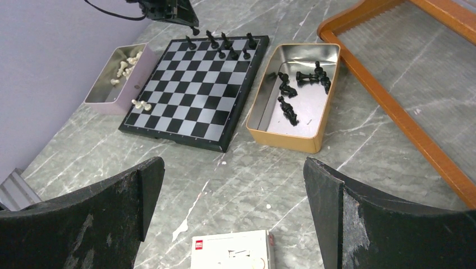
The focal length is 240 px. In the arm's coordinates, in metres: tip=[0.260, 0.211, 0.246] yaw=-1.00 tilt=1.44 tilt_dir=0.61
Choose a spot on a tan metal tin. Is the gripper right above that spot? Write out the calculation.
Tan metal tin: at (283, 140)
Spot straight below the gripper: (293, 232)
Error right in the picture ≈ 0.004 m
Error up in the picture ≈ 0.130 m
Picture right, in the arm's axes = (cos(yaw), sin(yaw)) = (cos(-1.00), sin(-1.00)) = (0.540, -0.841)
Picture up, in the arm's axes = (-sin(yaw), cos(yaw)) = (0.841, 0.540)
Move = error right × picture right + error up × picture up = 0.004 × (0.540, -0.841) + 0.130 × (0.841, 0.540) = (0.111, 0.067) m
New position = tip + move = (0.260, 0.211) + (0.111, 0.067) = (0.371, 0.278) m
Length of the move = √(0.111² + 0.067²) = 0.130 m
Lined up (within 0.02 m)? 0.130 ≥ 0.02, so no
